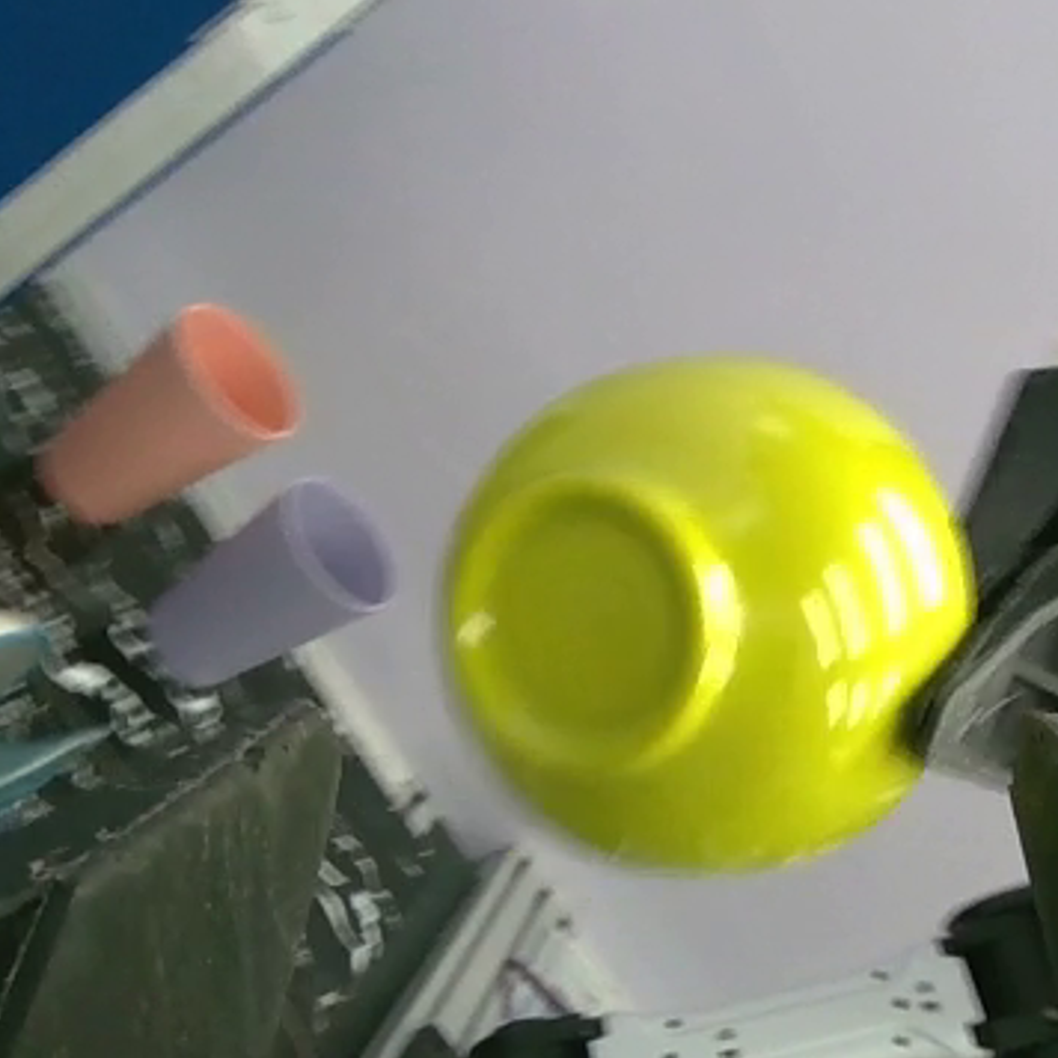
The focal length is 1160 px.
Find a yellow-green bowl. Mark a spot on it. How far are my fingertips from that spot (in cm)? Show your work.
Where the fingertips would meet: at (675, 726), depth ≈ 14.9 cm
Yellow-green bowl: at (708, 566), depth ≈ 19.6 cm
Forward = object depth - fingertip depth = 19.6 - 14.9 = 4.7 cm
Right of the fingertips ≈ 0.5 cm
Down from the fingertips ≈ -2.1 cm
Total distance = sqrt(forward^2 + right^2 + down^2) = sqrt(4.7^2 + 0.5^2 + (-2.1)^2) = 5.2 cm
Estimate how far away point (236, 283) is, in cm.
82.9
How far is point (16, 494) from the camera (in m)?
0.636
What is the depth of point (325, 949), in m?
0.679
